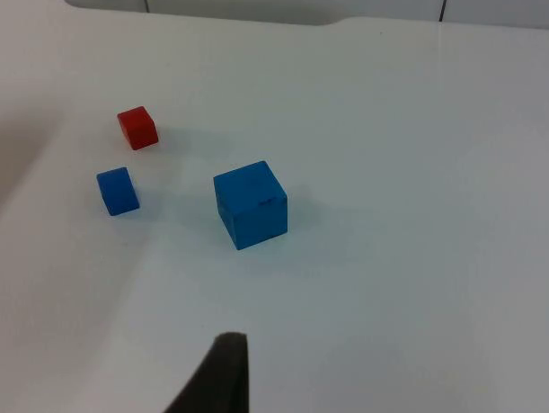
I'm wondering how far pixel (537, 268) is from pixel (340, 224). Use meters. 0.169 m
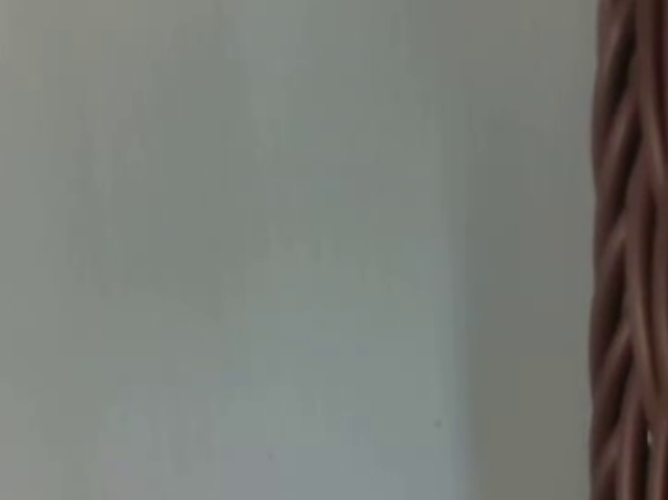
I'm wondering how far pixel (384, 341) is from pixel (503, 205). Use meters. 0.042 m
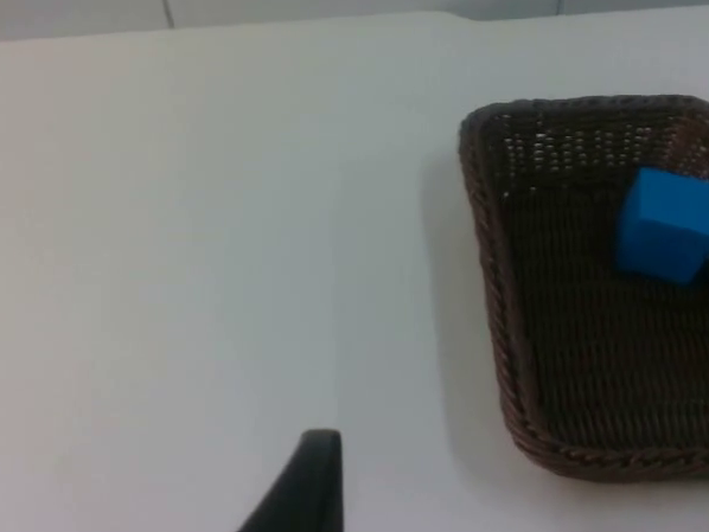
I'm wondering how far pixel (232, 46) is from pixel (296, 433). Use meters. 0.435 m
